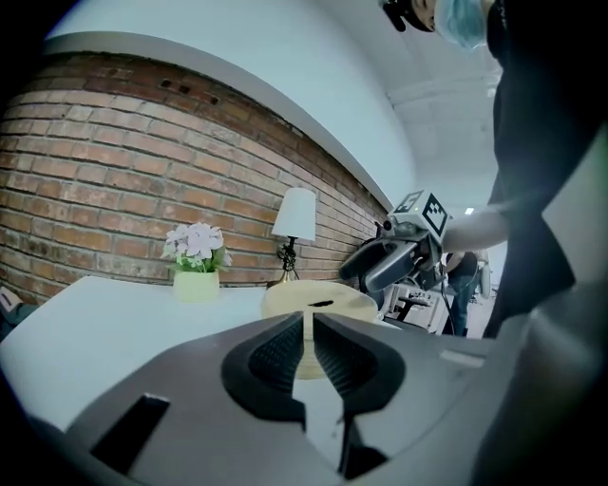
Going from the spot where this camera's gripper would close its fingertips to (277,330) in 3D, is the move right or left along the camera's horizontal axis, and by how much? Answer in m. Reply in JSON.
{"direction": "left", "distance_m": 0.025}

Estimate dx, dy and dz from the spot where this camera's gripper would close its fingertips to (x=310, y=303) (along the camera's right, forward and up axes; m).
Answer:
(0.000, 0.137, -0.057)

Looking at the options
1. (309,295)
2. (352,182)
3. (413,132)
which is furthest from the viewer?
(413,132)

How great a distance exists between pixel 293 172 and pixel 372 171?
1.862 ft

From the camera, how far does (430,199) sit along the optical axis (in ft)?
0.57

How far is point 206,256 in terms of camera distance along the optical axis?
273mm

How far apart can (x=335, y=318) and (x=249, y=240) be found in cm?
46.8

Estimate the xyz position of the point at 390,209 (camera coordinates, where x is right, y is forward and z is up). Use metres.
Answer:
(0.837, 1.273, 0.327)

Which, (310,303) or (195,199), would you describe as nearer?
(310,303)

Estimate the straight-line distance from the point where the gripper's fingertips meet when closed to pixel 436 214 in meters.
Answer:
0.22

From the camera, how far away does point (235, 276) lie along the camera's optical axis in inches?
18.78

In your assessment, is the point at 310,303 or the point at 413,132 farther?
the point at 413,132

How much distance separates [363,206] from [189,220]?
1081 mm

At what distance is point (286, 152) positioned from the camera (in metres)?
0.56

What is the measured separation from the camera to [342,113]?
572mm

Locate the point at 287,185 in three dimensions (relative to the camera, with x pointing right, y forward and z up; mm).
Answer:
(-78, 585, 244)

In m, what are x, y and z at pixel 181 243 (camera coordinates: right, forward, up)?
(-0.320, 0.304, -0.003)

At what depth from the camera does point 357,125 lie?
676 mm

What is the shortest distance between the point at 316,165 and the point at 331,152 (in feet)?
0.35

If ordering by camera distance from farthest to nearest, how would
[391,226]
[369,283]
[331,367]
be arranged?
[391,226], [369,283], [331,367]

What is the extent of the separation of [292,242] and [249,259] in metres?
0.17

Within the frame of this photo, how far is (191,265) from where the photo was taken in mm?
279

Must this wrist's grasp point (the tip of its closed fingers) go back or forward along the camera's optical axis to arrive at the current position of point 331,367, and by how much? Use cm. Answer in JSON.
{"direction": "back", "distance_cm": 2.8}

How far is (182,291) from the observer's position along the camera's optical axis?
0.28 metres

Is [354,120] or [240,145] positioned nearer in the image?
[240,145]

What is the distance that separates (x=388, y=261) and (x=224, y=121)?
0.63 m

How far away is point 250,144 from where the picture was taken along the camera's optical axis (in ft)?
1.49
